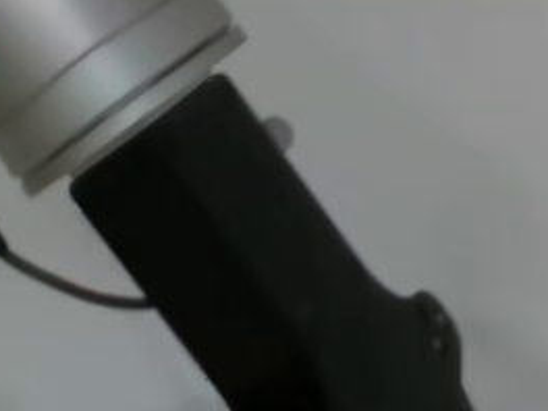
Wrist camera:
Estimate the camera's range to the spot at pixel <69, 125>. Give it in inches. About 10.4 inches.
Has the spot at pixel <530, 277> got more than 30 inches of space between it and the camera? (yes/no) No.
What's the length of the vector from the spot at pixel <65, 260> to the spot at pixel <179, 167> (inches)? About 12.4 inches.
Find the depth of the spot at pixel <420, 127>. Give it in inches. About 23.3 inches.
